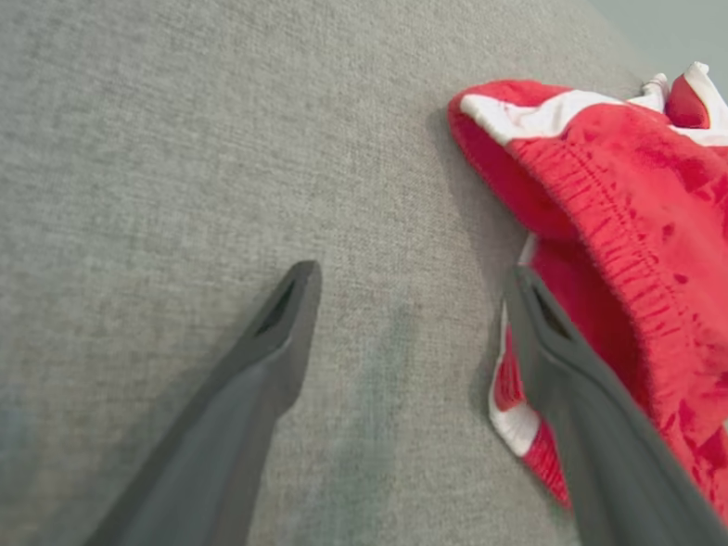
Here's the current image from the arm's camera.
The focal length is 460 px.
Is it the garment located at (661, 241) or the surface at (245, 399) that's closer to the camera?
a. the garment located at (661, 241)
b. the surface at (245, 399)
-> b. the surface at (245, 399)
Is it the surface at (375, 182) or the surface at (181, 396) that's closer to the camera?
a. the surface at (375, 182)
b. the surface at (181, 396)
-> b. the surface at (181, 396)
Is it the surface at (441, 340) or the surface at (446, 124) that's closer to the camera?
a. the surface at (441, 340)
b. the surface at (446, 124)
-> a. the surface at (441, 340)
How far is the garment located at (661, 241) to the surface at (446, 124)?
a. 0.123m
b. 0.075m
c. 0.046m
-> b. 0.075m
What is the direct line distance between the surface at (441, 340) and the surface at (605, 202)?
a. 0.060m
b. 0.124m
c. 0.255m
d. 0.527m
-> a. 0.060m
